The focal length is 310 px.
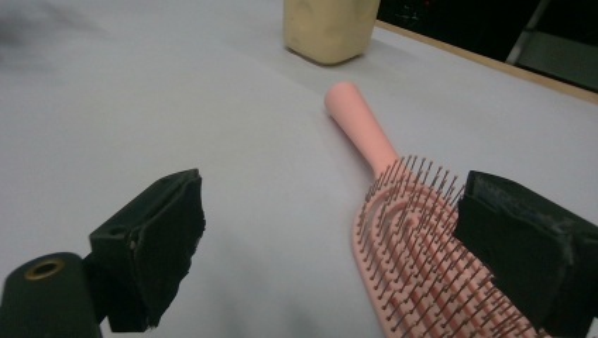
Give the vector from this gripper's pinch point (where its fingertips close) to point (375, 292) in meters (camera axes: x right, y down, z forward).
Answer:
(0.029, 0.052, 0.037)

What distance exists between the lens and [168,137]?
22.6 centimetres

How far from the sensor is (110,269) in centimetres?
6.1

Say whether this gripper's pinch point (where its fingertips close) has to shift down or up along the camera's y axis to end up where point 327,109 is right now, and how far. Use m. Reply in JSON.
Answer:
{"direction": "up", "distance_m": 0.058}

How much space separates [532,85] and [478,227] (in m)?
0.361

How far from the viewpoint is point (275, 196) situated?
193 millimetres

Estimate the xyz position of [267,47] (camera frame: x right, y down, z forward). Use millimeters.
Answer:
(-36, -146, 363)

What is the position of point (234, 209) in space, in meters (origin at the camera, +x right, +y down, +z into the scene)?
(-0.038, 0.024, 0.183)

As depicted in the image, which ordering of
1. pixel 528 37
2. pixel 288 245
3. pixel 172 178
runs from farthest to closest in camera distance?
pixel 528 37, pixel 288 245, pixel 172 178

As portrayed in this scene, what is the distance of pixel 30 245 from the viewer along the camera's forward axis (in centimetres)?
15.5

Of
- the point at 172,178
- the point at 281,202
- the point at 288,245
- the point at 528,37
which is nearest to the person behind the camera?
the point at 172,178

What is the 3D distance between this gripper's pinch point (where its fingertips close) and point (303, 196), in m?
0.084

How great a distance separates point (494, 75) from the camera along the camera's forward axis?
358 mm

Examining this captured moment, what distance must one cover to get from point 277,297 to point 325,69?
0.835 feet

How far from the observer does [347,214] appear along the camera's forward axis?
0.188 metres

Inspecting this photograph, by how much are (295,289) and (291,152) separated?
0.103 m

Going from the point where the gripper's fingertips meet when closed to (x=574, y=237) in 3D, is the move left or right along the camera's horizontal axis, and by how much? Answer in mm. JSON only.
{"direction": "right", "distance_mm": 45}

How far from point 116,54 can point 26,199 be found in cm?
20.0

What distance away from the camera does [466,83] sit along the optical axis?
1.100 ft

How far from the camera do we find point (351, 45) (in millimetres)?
331

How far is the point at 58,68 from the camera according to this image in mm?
286

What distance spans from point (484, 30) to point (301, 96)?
66.21 inches

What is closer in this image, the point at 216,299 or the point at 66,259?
the point at 66,259

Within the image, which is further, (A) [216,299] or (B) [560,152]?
(B) [560,152]

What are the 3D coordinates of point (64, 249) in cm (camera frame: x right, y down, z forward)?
(-11.9, 4.1, 15.4)

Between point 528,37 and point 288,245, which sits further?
point 528,37

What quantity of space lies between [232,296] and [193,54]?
27.5 cm
